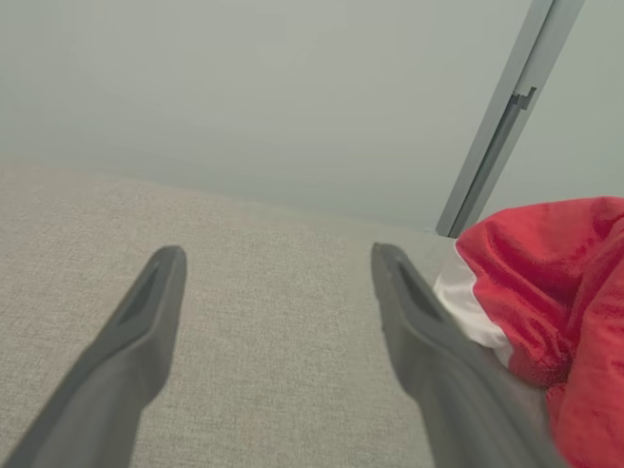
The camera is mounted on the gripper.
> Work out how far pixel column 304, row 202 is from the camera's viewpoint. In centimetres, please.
Approximately 75.8cm.
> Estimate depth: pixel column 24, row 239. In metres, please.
Approximately 0.308m.
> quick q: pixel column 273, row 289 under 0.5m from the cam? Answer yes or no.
Yes.
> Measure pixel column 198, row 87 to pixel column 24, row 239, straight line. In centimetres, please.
Approximately 40.8cm.
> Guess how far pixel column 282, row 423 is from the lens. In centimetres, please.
Approximately 22.8cm.
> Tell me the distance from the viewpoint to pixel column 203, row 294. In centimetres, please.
Approximately 29.6cm.
